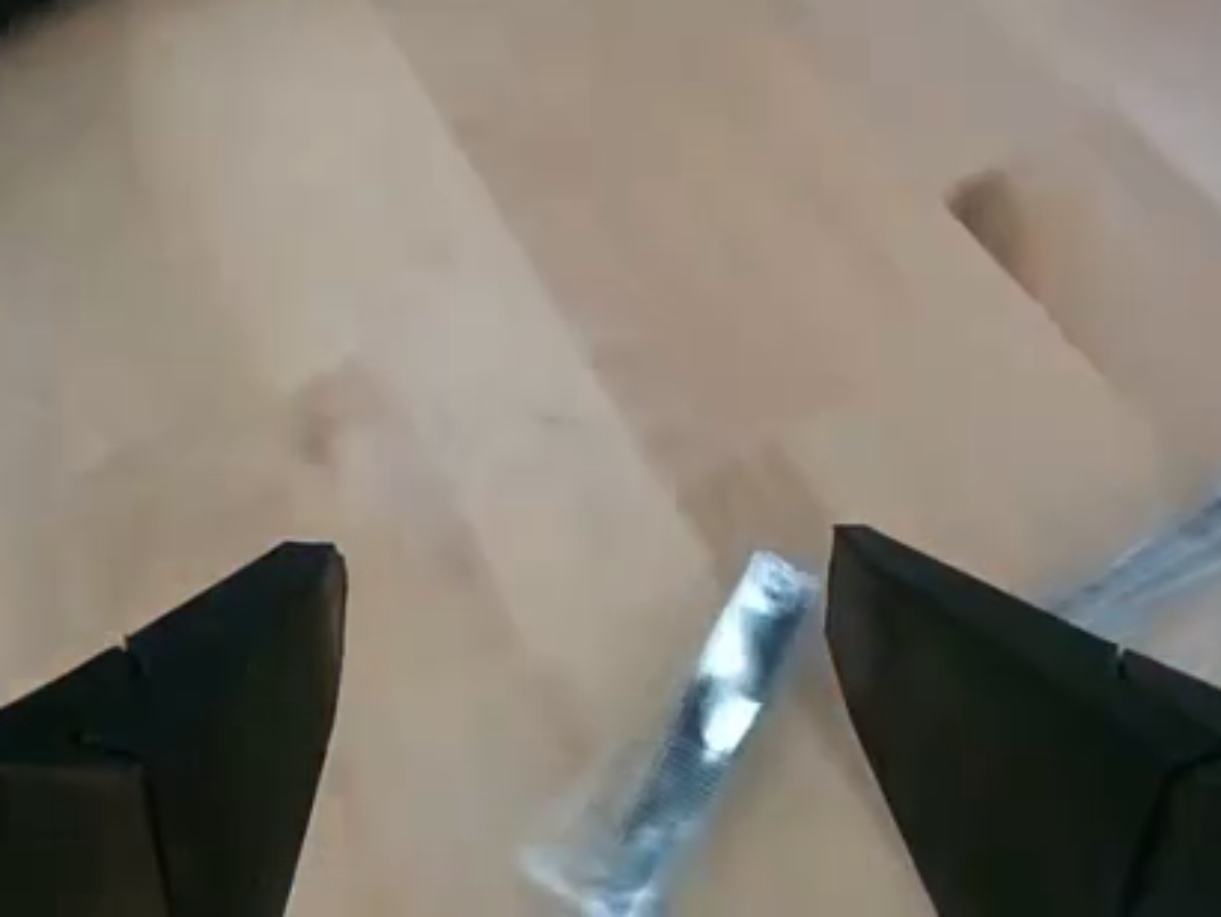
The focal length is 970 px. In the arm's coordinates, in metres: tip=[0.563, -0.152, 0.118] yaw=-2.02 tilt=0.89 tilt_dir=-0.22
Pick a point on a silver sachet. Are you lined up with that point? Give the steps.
Silver sachet: at (689, 733)
Going straight down, the gripper lands at: (684, 729)
Offset right in the image ≈ 0.002 m
Offset up in the image ≈ -0.001 m
Image right, in the arm's axes = (cos(yaw), sin(yaw)) = (cos(-2.02), sin(-2.02)) = (-0.434, -0.901)
Image up, in the arm's axes = (-sin(yaw), cos(yaw)) = (0.901, -0.434)
Move = offset right · image right + offset up · image up = 0.002 · (-0.434, -0.901) + (-0.001) · (0.901, -0.434) = (-0.002, -0.001) m
Goal = tip + move = (0.563, -0.152) + (-0.002, -0.001) = (0.561, -0.153) m
Length of the move = √((-0.002)² + (-0.001)²) = 0.002 m
Lined up (within 0.02 m)? 0.002 < 0.02, so yes
